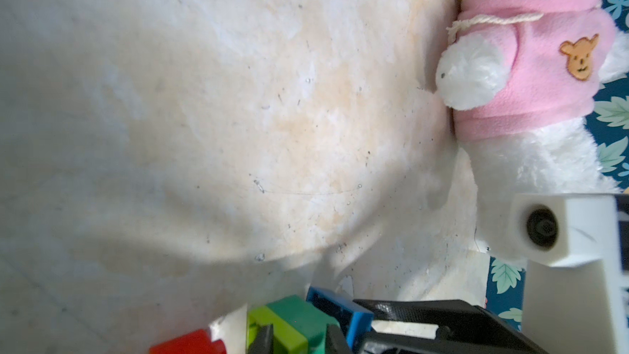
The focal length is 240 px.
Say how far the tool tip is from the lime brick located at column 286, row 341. 0.7 centimeters
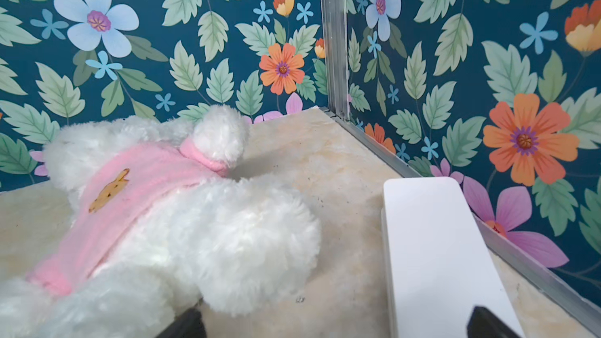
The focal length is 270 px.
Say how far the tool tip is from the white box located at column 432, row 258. 11.4 centimeters
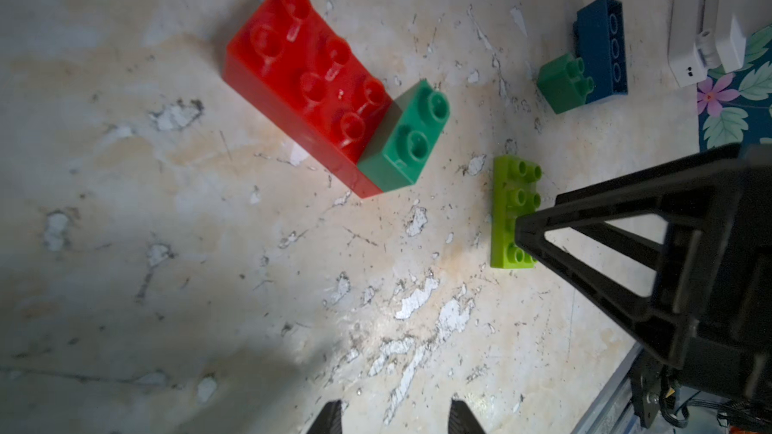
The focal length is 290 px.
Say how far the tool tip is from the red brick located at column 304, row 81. 10.6 centimeters
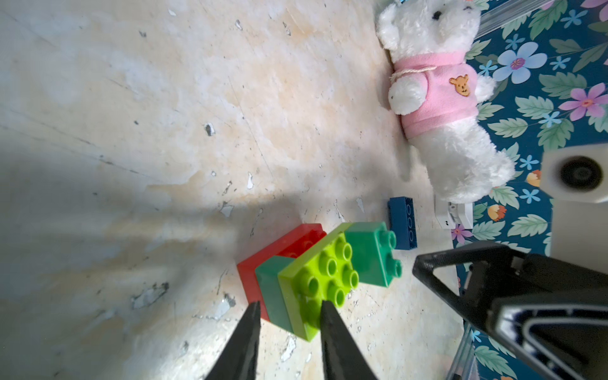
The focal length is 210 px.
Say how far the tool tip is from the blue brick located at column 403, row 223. 23.1 centimeters
